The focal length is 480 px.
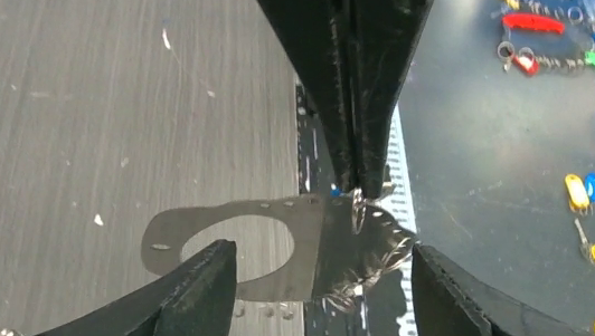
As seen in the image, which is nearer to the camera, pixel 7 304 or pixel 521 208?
pixel 7 304

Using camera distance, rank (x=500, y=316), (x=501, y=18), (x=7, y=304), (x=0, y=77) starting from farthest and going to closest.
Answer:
(x=501, y=18) > (x=0, y=77) > (x=7, y=304) > (x=500, y=316)

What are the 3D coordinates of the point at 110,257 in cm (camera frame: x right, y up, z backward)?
(-16.8, -8.1, -44.3)

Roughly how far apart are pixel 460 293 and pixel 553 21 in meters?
0.788

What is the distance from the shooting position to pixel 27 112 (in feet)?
1.637

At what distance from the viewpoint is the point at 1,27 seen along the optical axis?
0.543 metres

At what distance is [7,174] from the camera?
0.463m

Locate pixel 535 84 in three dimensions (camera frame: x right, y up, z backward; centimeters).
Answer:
(34.2, 12.0, -67.7)

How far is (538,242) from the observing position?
1.779 ft

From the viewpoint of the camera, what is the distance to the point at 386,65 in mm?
121

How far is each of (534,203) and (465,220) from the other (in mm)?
103

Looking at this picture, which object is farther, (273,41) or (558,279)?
(273,41)

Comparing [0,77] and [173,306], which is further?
[0,77]

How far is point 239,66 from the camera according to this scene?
58.3cm

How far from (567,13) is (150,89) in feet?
2.194

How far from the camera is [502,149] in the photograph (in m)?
0.603

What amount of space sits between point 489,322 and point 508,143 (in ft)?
1.915

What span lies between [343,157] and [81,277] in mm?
360

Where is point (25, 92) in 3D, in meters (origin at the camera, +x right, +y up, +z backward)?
(-0.274, 0.076, -0.510)

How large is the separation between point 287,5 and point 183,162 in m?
0.412

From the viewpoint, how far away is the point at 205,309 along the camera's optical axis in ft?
0.368

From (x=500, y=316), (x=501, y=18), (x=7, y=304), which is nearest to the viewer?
(x=500, y=316)

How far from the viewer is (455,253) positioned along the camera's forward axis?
513 mm
